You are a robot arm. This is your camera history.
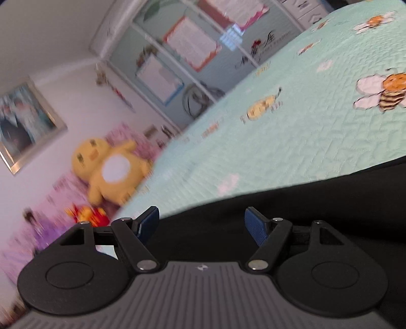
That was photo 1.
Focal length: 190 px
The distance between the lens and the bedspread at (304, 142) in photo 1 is 0.23 meters.
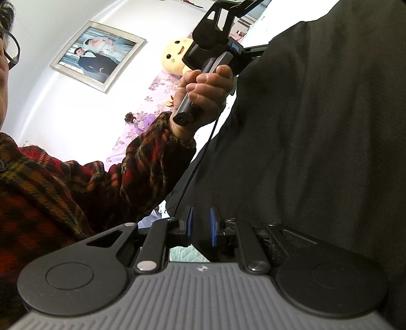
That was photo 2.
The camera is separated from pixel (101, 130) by 1.50 meters.
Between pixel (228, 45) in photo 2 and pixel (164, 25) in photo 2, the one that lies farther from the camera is pixel (164, 25) in photo 2.
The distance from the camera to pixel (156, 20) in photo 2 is 1.69 meters.
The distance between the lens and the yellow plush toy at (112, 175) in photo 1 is 1.20 meters.
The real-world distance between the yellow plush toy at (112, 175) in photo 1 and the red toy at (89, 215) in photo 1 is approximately 0.32 meters.
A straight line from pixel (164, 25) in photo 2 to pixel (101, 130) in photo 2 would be 1.40 meters long.
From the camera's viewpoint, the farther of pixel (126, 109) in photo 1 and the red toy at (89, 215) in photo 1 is pixel (126, 109) in photo 1.
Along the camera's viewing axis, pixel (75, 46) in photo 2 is 1.43 meters out.
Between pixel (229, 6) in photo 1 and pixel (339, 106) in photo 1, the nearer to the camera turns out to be pixel (339, 106) in photo 1.
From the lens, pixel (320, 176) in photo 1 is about 0.17 meters away.
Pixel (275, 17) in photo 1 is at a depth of 1.41 meters.
